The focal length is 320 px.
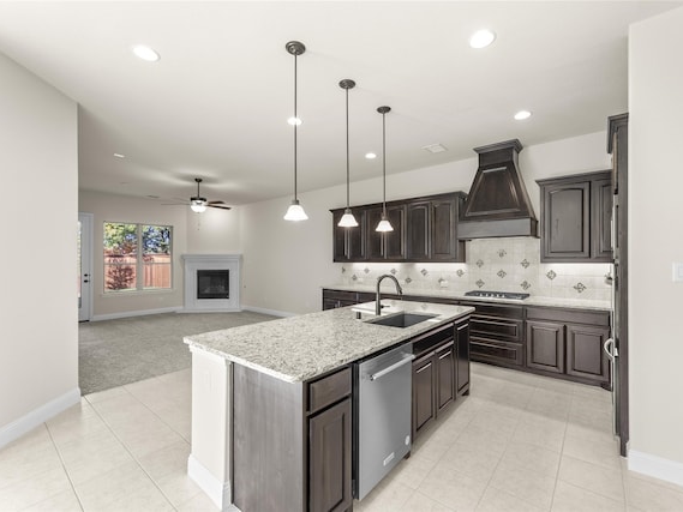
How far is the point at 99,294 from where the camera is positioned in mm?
7218

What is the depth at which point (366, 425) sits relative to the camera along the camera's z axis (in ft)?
5.79

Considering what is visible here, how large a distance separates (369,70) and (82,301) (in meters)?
7.54

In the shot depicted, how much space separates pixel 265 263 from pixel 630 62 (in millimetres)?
7303

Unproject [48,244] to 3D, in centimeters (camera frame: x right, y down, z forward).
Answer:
(-252, -10, 290)

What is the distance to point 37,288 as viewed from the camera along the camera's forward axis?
9.16 feet

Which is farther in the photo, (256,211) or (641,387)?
(256,211)

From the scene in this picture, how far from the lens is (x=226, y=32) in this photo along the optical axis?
217cm

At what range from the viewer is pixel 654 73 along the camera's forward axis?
1939mm

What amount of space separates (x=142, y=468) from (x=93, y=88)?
3.08m

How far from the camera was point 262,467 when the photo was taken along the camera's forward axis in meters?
1.62

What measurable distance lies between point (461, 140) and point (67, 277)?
4490 millimetres

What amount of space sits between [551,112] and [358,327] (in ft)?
9.78

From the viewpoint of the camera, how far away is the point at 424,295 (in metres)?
4.56

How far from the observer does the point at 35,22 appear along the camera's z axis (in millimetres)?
2136

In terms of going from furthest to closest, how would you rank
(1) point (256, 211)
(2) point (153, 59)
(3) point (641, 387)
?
(1) point (256, 211)
(2) point (153, 59)
(3) point (641, 387)

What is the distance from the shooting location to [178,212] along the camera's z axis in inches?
331

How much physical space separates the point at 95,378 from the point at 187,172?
10.8 feet

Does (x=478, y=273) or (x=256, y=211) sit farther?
(x=256, y=211)

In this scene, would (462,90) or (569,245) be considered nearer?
(462,90)

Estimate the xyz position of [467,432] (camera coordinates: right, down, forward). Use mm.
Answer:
(996, 1388, 2520)

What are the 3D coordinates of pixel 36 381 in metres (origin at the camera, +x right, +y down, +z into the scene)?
(-2.52, 1.04, 2.78)

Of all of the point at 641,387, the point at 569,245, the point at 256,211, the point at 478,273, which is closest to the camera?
the point at 641,387
